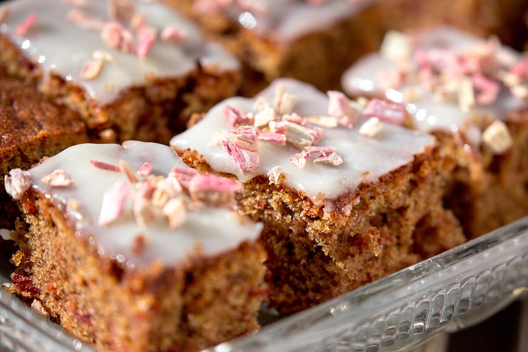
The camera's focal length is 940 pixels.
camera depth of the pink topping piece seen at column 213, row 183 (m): 0.188
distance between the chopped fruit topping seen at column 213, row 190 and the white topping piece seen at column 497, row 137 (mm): 84
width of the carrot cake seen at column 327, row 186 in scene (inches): 1.9
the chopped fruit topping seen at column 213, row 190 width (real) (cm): 0.6
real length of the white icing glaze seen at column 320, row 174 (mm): 57
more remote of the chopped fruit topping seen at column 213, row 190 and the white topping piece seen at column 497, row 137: white topping piece
